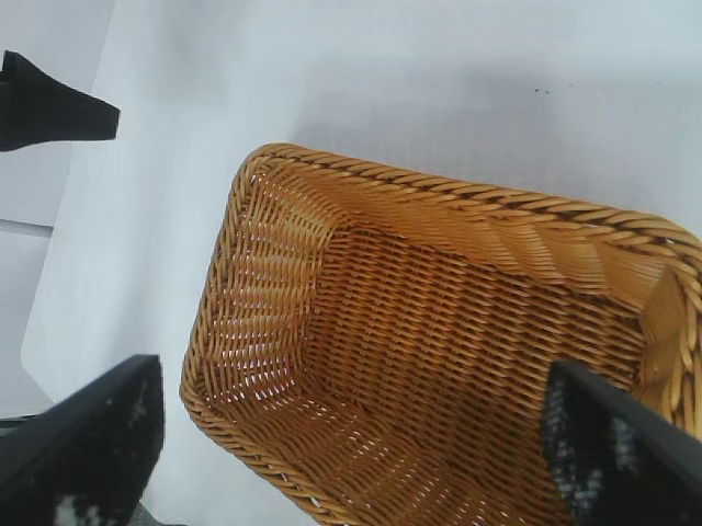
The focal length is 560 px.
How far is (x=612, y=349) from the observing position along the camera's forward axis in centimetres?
29.7

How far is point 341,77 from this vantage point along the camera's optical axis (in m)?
0.442

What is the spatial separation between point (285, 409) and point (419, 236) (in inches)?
5.87

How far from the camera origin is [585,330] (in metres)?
0.304

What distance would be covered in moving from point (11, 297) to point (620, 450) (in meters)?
0.731

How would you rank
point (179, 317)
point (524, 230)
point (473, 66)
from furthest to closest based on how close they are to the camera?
point (179, 317) → point (473, 66) → point (524, 230)

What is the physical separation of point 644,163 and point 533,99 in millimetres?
77

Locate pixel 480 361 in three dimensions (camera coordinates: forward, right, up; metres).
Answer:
(0.337, 0.075, -0.067)

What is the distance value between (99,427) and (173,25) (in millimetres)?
590

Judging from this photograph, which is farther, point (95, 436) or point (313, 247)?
point (313, 247)

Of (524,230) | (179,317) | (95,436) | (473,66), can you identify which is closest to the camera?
(95,436)

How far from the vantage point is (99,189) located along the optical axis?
0.635 meters

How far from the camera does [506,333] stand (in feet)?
1.079

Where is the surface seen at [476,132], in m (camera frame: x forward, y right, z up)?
(0.364, 0.078, 0.076)

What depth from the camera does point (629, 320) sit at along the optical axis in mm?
294

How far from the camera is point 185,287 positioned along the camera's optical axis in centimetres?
51.5

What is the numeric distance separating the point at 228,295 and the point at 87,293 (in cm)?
32.2

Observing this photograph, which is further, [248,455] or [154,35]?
[154,35]

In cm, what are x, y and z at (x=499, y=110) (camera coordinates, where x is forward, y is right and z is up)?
(35.6, 9.1, 8.8)

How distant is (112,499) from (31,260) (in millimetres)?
673

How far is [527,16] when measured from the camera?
13.97 inches

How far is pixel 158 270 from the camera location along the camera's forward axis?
0.545m

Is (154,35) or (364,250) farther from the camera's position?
(154,35)
